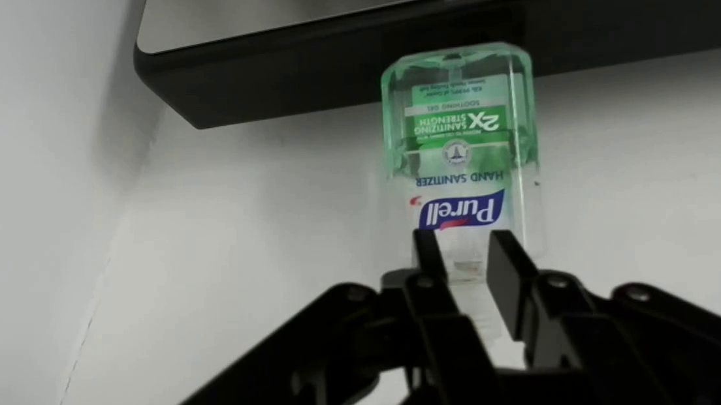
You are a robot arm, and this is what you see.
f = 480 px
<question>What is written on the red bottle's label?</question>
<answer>The bottle is clear and green, not red; its label says Purell.</answer>
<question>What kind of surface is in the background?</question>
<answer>The background is a plain, pale white or grey surface.</answer>
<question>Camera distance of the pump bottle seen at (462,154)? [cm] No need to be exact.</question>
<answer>Roughly 22 cm</answer>
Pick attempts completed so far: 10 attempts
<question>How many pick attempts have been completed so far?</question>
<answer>10 attempts</answer>
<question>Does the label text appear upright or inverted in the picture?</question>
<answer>Inverted</answer>
